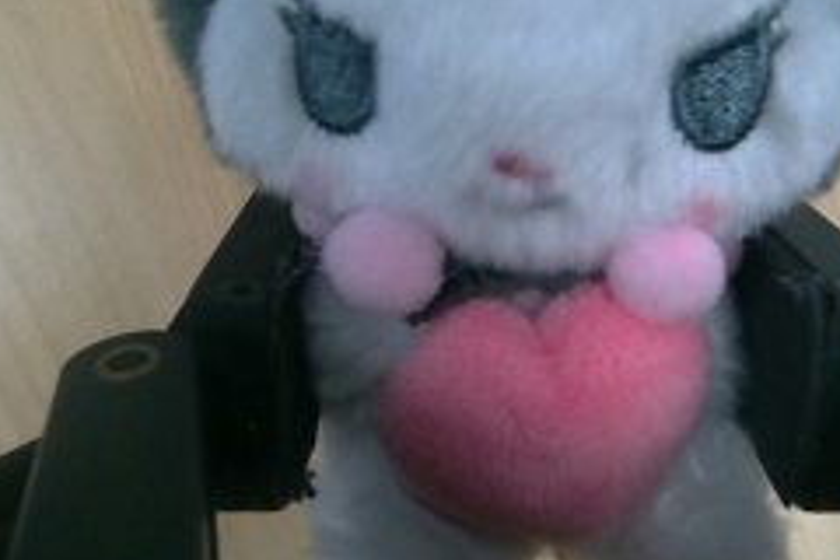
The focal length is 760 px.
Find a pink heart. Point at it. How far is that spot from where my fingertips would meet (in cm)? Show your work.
Where the fingertips would meet: pixel (506, 236), depth ≈ 11.2 cm
Pink heart: pixel (537, 407), depth ≈ 7.2 cm
Ahead = object depth - fingertip depth = 7.2 - 11.2 = -4.0 cm
Right of the fingertips ≈ 0.0 cm
Down from the fingertips ≈ 1.3 cm
Distance = √(ahead² + right² + down²) = √((-4.0)² + 0.0² + 1.3²) = 4.2 cm
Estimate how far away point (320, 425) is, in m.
0.084
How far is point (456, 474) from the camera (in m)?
0.074
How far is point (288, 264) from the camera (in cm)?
8.1
